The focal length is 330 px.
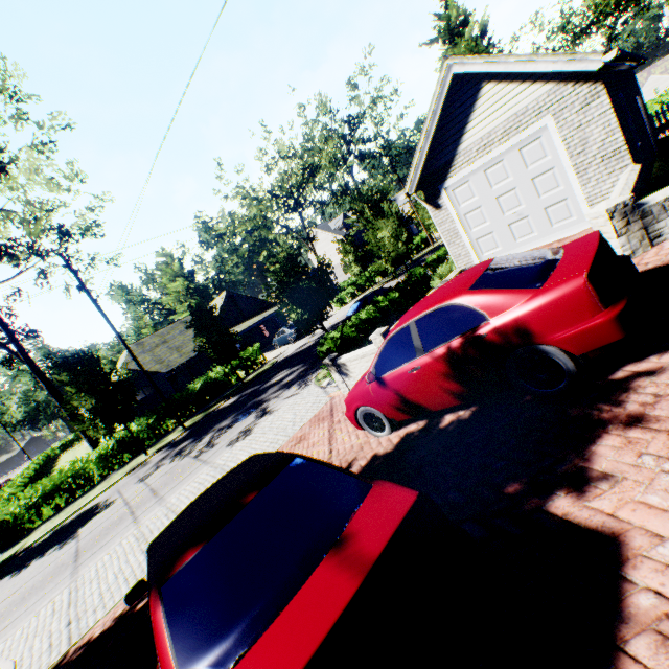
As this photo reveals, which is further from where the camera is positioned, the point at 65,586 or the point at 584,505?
the point at 65,586

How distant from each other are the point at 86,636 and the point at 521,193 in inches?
599

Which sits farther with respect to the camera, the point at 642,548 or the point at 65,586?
the point at 65,586

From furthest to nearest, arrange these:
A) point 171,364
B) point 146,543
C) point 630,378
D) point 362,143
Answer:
point 362,143
point 171,364
point 146,543
point 630,378

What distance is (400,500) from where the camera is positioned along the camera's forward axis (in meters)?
2.09

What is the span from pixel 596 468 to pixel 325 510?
227 cm

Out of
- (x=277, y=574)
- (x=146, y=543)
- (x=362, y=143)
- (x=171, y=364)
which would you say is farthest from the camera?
(x=362, y=143)

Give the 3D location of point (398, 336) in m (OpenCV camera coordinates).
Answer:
(0.97, 0.02, 5.04)

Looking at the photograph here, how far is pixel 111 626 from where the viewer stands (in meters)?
6.41

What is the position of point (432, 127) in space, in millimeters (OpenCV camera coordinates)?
(2968, -6300, 10156)

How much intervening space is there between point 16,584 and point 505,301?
17.8m

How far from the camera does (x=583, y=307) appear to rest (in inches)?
128

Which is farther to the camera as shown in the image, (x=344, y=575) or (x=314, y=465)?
(x=314, y=465)

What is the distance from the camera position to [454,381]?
14.7 ft

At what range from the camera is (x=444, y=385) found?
462 centimetres

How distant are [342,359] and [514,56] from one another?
8.90 meters

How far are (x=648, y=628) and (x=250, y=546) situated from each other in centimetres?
226

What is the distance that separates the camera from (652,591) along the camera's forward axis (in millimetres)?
1892

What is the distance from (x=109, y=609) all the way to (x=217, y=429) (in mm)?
9385

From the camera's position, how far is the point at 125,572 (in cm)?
830

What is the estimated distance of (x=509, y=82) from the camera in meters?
8.93

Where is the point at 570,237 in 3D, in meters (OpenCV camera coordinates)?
(6.82, -2.80, 9.67)

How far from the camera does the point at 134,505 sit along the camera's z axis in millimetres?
12688
